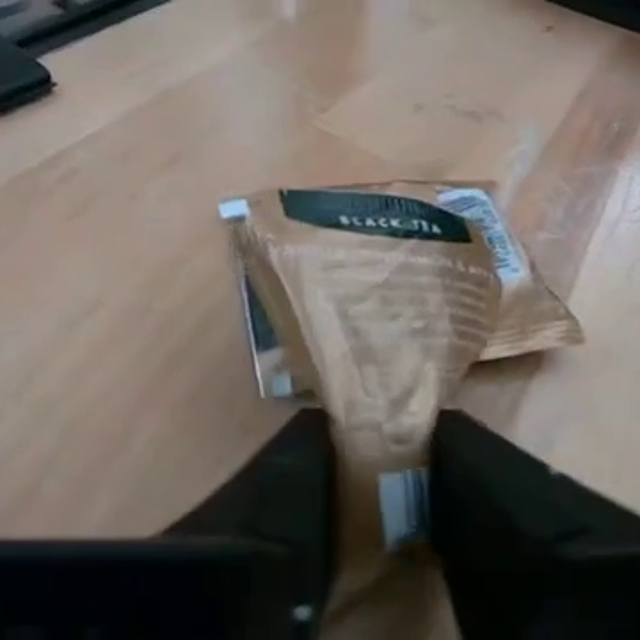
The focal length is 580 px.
[request] How long is the barcode at (406, 512) from one end to the other? Tell me briefly.
[reply] Around 11 mm long.
[request] How far from the camera would you say the barcode at (406, 512) is? Tell me briefly.
[reply] 87 mm or so.
